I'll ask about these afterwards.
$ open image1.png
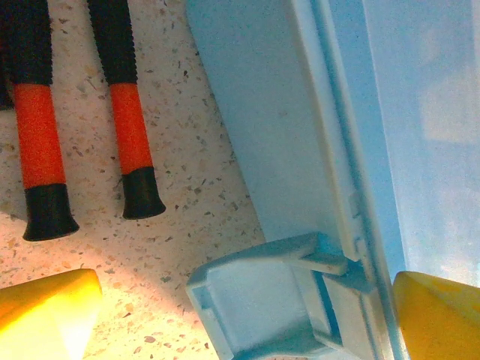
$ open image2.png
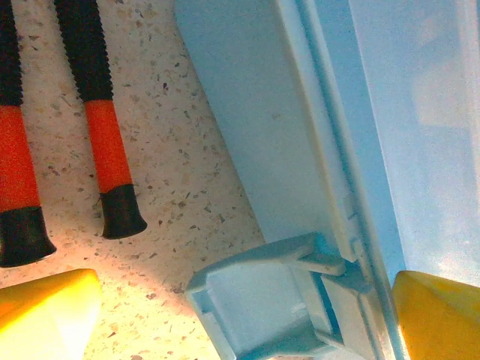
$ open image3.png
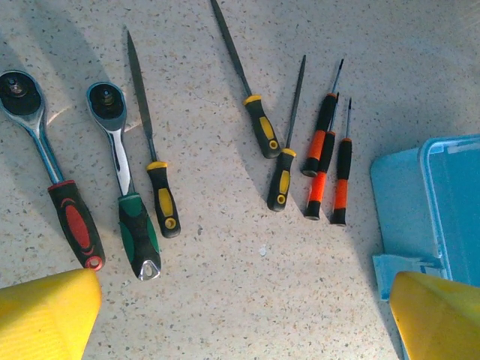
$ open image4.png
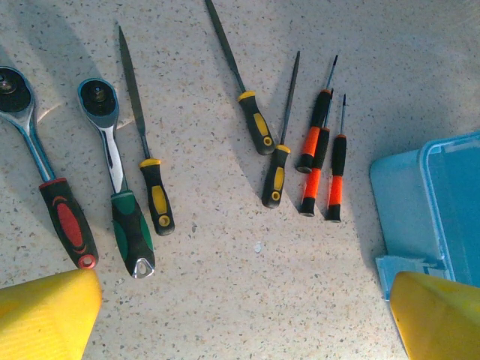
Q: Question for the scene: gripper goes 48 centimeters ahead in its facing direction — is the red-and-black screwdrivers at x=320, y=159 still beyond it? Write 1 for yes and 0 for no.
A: 0
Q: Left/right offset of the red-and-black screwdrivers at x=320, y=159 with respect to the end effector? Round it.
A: 8 centimeters right
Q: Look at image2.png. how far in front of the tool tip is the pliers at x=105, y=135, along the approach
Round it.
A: 3 centimeters
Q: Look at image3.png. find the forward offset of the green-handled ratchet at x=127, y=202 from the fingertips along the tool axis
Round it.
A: 12 centimeters
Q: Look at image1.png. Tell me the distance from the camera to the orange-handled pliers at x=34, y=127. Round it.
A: 9 centimeters
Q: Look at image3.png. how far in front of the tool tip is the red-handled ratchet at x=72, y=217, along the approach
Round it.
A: 10 centimeters
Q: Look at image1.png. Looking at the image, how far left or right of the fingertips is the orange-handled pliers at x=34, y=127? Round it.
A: 7 centimeters left
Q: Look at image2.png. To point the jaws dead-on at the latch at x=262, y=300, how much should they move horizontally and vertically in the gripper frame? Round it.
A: 1 centimeter right / 2 centimeters down
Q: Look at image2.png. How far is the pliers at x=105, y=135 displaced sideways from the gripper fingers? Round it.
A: 5 centimeters left
